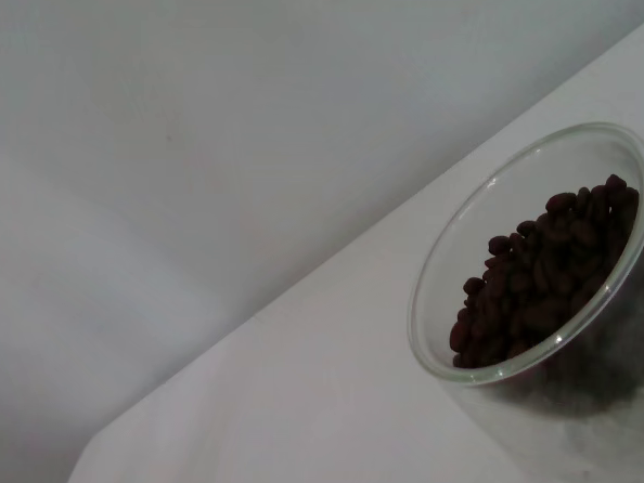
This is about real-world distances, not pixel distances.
the spot at pixel column 304, row 439 to the spot at pixel column 383, row 259 dist: 13 centimeters
the spot at pixel column 403, row 299 to the spot at pixel column 446, row 277 dist: 17 centimeters
the spot at pixel column 520, row 335 to the spot at pixel column 640, row 445 dist: 6 centimeters
closest between the spot at pixel column 383, row 259 and the spot at pixel column 446, row 277: The spot at pixel column 446, row 277
the spot at pixel column 640, row 445 camera distance: 21 centimeters
